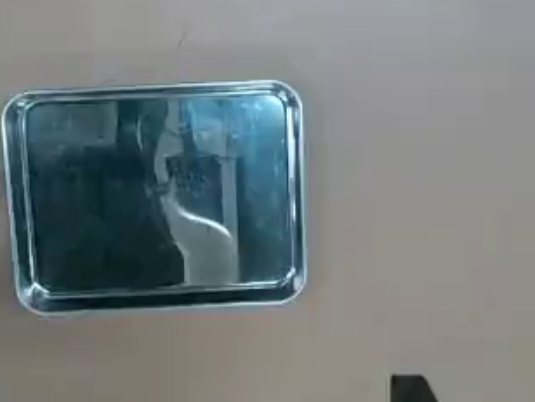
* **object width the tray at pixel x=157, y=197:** 27.1 centimeters
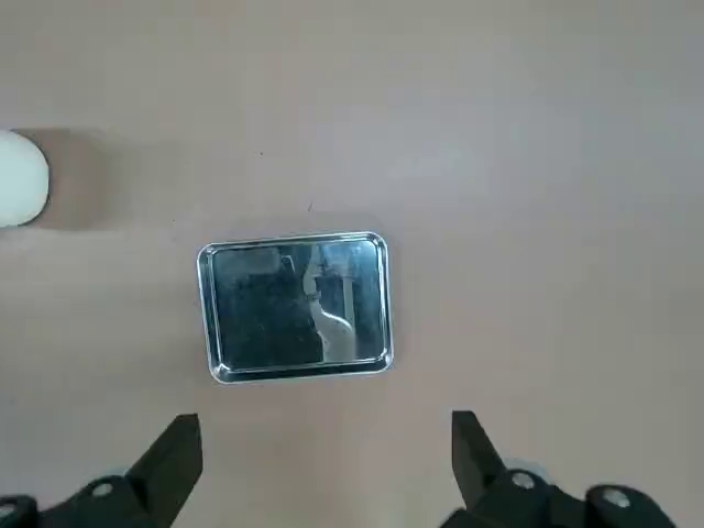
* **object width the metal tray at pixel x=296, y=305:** 27.0 centimeters
